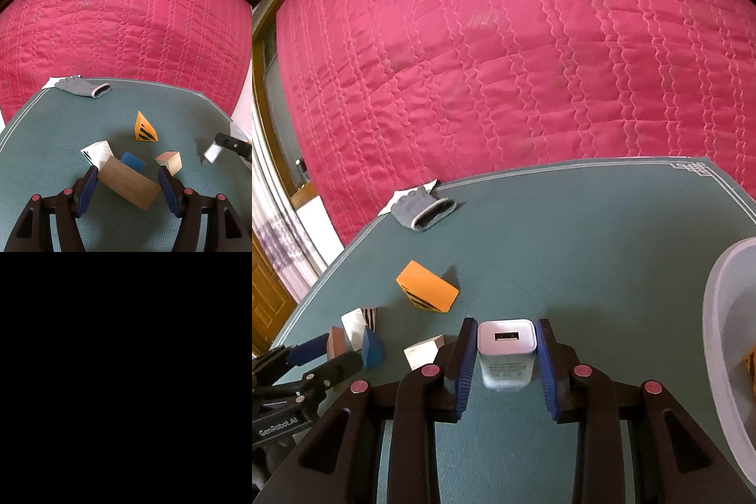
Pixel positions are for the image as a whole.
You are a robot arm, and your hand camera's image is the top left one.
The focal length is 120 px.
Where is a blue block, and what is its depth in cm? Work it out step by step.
Position in the image: (133, 162)
Edge pixels: (122, 155), (143, 168)
Size in pixels = √((143 − 122)² + (168 − 155)²) = 25 px
Real size ≈ 3.0 cm
Distance from the camera = focal length × real size ÷ size in pixels = 120 × 3.0 ÷ 25 = 14.4 cm
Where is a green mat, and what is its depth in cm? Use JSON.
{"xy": [51, 135], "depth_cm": 18.1}
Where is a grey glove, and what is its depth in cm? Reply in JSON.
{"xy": [84, 87], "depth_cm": 31.0}
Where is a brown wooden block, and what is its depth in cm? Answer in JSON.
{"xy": [128, 186], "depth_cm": 10.2}
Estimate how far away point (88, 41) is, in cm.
34.6
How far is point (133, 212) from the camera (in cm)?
11.6
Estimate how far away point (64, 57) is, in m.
0.36
